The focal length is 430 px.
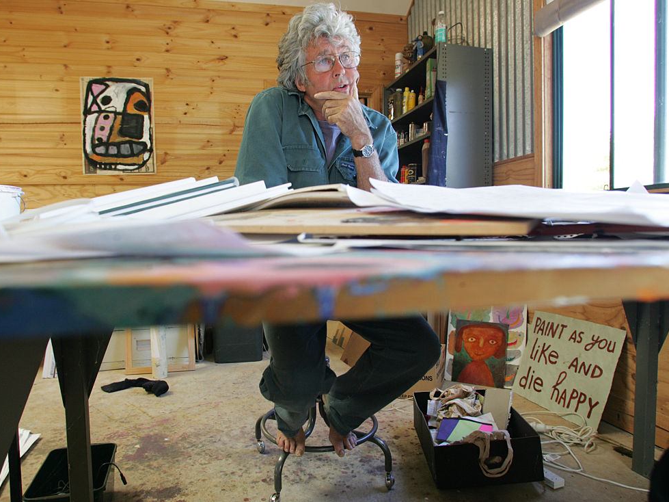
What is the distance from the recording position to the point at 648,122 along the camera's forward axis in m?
1.81

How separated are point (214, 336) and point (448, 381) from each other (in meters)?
1.57

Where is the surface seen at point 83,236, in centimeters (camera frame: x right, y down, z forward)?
(-15, -1, 25)

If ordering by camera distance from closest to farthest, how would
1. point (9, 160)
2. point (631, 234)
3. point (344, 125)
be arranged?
point (631, 234), point (344, 125), point (9, 160)

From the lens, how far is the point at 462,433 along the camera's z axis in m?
1.42

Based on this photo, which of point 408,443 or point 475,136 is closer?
point 408,443

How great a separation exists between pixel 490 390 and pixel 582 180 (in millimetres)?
1317

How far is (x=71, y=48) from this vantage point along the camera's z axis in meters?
3.60

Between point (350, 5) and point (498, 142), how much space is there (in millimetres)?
2226

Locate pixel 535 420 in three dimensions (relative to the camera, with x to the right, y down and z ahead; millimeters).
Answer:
(816, 690, 1742)

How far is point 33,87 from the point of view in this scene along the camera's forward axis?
3.56 meters

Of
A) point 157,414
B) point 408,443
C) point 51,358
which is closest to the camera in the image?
point 408,443

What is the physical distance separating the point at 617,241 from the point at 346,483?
129 centimetres

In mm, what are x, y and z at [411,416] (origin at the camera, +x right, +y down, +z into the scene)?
(338, 730, 1890)

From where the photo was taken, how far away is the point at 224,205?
0.53 metres

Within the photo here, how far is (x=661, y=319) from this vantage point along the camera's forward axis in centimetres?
131

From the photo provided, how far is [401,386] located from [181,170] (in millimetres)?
3242

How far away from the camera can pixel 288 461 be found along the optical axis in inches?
59.7

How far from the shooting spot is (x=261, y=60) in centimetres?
394

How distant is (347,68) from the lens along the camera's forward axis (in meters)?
1.47

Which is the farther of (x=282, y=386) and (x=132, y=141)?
(x=132, y=141)

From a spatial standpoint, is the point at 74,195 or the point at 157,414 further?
the point at 74,195

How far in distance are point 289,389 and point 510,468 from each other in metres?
0.72
